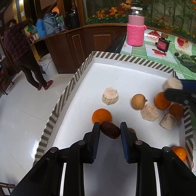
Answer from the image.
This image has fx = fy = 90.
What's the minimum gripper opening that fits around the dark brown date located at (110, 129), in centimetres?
approximately 1.8 centimetres
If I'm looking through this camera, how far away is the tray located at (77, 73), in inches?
approximately 6.7 inches
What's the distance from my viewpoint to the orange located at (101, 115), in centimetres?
approximately 13.3 centimetres
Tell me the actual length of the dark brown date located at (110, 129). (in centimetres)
approximately 2.8 centimetres
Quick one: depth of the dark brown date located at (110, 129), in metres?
approximately 0.113 metres
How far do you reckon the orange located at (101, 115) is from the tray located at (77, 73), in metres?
approximately 0.097 metres
